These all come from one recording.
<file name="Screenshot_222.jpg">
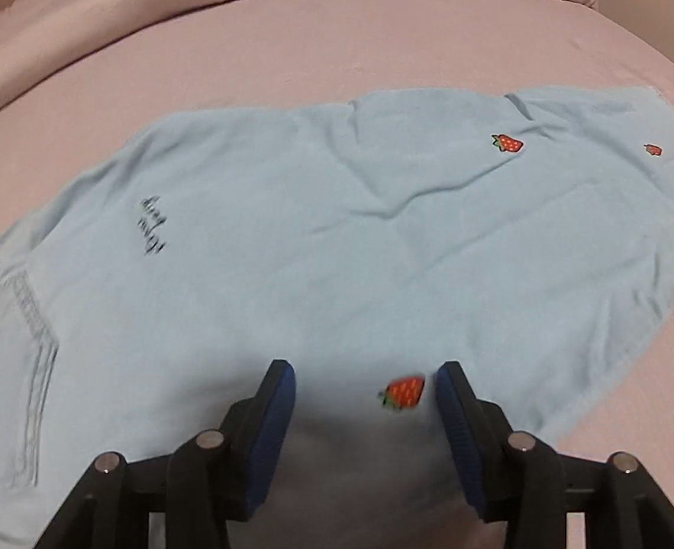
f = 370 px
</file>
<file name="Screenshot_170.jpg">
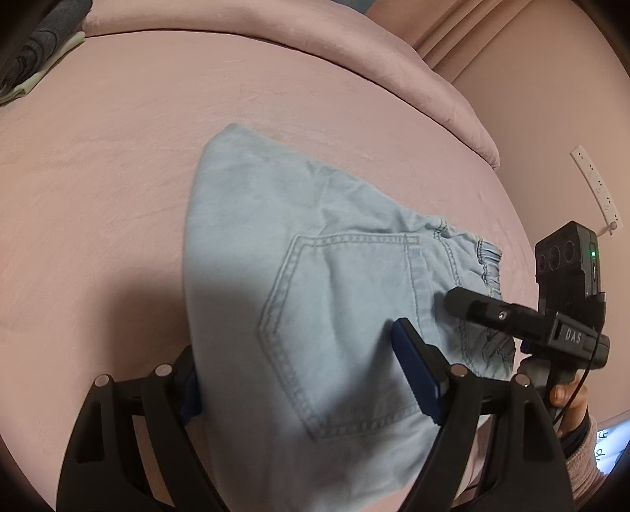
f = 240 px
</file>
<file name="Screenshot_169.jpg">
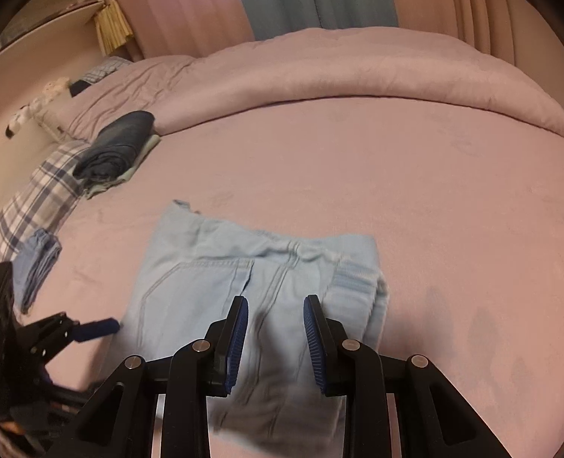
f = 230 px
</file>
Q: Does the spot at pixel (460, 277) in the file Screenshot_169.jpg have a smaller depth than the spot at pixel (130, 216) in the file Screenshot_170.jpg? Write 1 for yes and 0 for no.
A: 0
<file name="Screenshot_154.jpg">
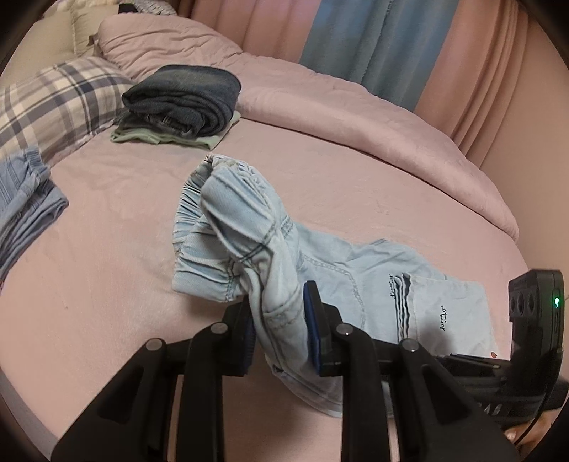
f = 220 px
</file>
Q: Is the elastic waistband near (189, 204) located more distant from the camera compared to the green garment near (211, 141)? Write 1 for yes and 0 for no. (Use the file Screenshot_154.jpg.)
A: 0
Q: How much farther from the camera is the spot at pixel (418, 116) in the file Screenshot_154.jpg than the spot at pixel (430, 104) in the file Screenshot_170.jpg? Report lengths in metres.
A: 0.65
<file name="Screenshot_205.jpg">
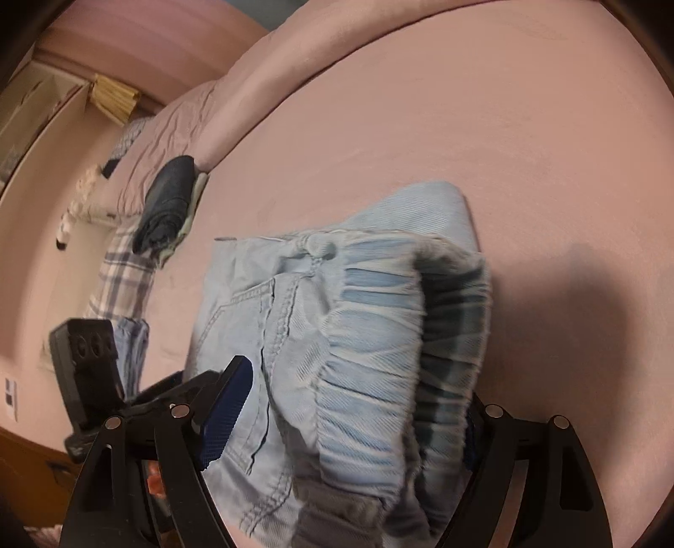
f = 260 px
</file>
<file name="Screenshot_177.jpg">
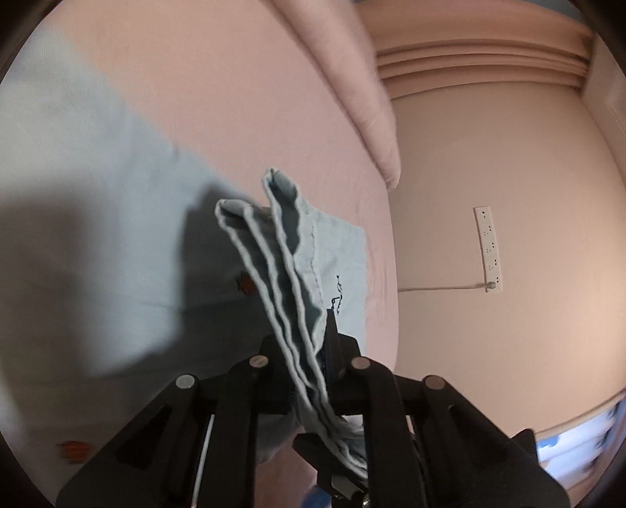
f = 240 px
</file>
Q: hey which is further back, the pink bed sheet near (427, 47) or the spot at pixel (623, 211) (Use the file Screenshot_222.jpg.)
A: pink bed sheet near (427, 47)
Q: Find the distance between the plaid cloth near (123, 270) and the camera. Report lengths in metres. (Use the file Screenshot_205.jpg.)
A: 0.62
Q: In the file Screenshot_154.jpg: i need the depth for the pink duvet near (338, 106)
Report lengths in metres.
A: 0.52
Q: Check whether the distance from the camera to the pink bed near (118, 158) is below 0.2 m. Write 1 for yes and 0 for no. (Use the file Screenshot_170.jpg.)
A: 1
